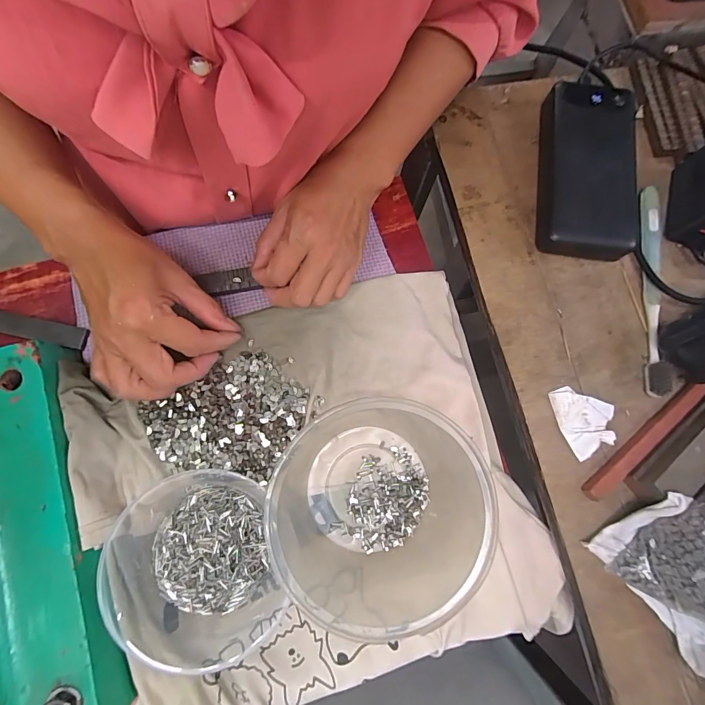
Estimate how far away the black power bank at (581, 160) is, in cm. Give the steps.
Edge pixels: (587, 82), (587, 259)
True size ≈ 15.3 cm
Size in pixels = 259 − 82 = 177 px
Focal length ≈ 380 px
Distance from the camera = focal length × true size ÷ size in pixels = 380 × 15.3 ÷ 177 = 32.8 cm
